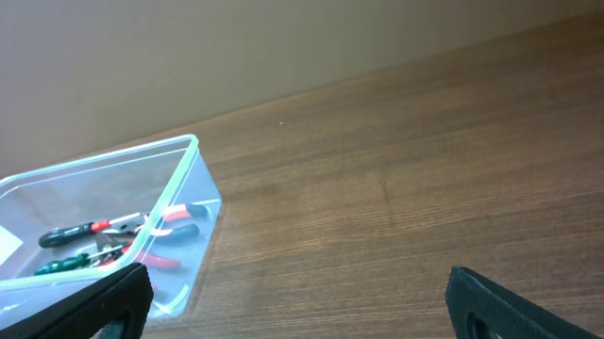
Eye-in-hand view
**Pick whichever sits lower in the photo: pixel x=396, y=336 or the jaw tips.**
Pixel x=396, y=336

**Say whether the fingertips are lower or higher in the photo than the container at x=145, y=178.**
Lower

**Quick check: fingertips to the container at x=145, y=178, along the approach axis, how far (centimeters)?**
28.3cm

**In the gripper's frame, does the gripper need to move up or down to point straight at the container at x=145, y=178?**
Down

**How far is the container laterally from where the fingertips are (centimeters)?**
Left: 20.2cm

